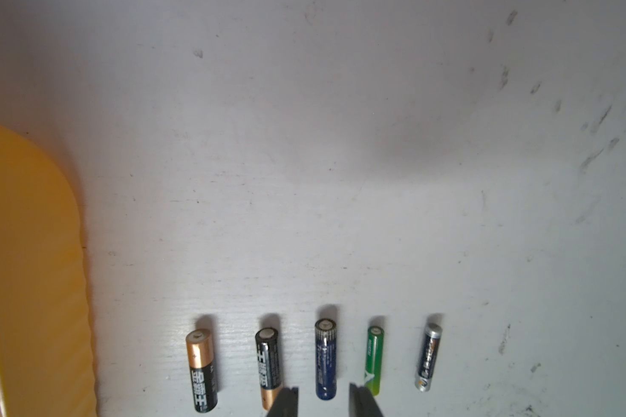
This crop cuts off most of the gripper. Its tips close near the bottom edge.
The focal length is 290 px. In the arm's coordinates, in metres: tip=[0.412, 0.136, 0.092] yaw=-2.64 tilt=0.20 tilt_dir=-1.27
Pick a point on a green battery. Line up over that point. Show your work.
Green battery: at (375, 332)
Where the gripper would land: (315, 291)
Error right in the image ≈ 0.036 m
Error up in the image ≈ -0.023 m
Image right, in the arm's axes = (cos(yaw), sin(yaw)) = (cos(-2.64), sin(-2.64)) = (-0.877, -0.481)
Image up, in the arm's axes = (-sin(yaw), cos(yaw)) = (0.481, -0.877)
Move = error right * image right + error up * image up = 0.036 * (-0.877, -0.481) + (-0.023) * (0.481, -0.877) = (-0.043, 0.003) m
Goal = tip + move = (0.412, 0.136) + (-0.043, 0.003) = (0.369, 0.139) m
Length of the move = sqrt((-0.043)^2 + 0.003^2) = 0.043 m
Already lined up (within 0.02 m)? 0.043 >= 0.02, so no
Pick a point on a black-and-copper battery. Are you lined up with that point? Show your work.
Black-and-copper battery: at (199, 339)
Where the gripper would land: (315, 291)
Error right in the image ≈ -0.068 m
Error up in the image ≈ -0.024 m
Image right, in the arm's axes = (cos(yaw), sin(yaw)) = (cos(-2.64), sin(-2.64)) = (-0.877, -0.481)
Image up, in the arm's axes = (-sin(yaw), cos(yaw)) = (0.481, -0.877)
Move = error right * image right + error up * image up = -0.068 * (-0.877, -0.481) + (-0.024) * (0.481, -0.877) = (0.048, 0.054) m
Goal = tip + move = (0.412, 0.136) + (0.048, 0.054) = (0.460, 0.190) m
Length of the move = sqrt(0.048^2 + 0.054^2) = 0.072 m
Lined up (within 0.02 m)? 0.072 >= 0.02, so no
